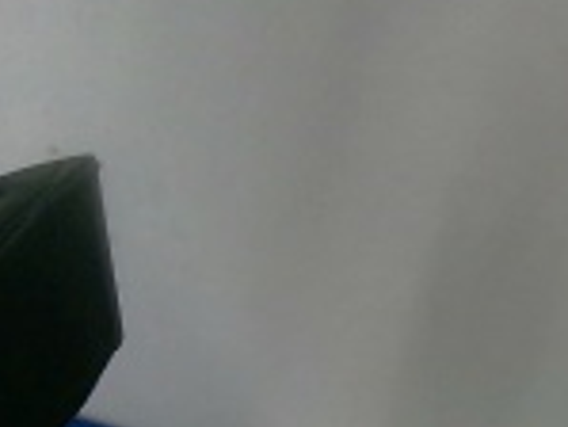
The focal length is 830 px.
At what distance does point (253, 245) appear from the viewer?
245 mm

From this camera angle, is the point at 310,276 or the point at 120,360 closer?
the point at 310,276

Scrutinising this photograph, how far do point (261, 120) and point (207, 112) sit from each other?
15mm

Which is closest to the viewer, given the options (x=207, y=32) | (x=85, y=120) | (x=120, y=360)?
(x=207, y=32)

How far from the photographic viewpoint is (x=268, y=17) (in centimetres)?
22.1

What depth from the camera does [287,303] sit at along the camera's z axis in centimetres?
24.9

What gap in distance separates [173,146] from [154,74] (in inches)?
0.82

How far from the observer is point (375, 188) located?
22.8cm

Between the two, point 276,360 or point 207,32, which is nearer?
point 207,32

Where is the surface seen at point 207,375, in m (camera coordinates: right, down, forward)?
(-0.022, 0.049, 0.265)

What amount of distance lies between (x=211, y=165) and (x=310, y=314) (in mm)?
52

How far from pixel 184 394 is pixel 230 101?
0.314ft

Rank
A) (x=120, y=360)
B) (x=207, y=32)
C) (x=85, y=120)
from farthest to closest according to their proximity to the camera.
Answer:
1. (x=120, y=360)
2. (x=85, y=120)
3. (x=207, y=32)

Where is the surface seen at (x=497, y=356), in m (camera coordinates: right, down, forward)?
(0.062, 0.041, 0.235)

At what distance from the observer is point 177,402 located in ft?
0.89

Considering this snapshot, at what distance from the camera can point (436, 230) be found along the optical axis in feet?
0.75

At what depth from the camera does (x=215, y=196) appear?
0.799ft

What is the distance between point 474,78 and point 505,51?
11 mm

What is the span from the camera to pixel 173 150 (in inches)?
9.54

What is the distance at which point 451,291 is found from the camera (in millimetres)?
233

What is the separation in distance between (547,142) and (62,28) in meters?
0.14

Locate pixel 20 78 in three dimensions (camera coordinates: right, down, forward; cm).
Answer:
(-7.3, -3.9, 24.9)

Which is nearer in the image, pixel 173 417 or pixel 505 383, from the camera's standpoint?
pixel 505 383
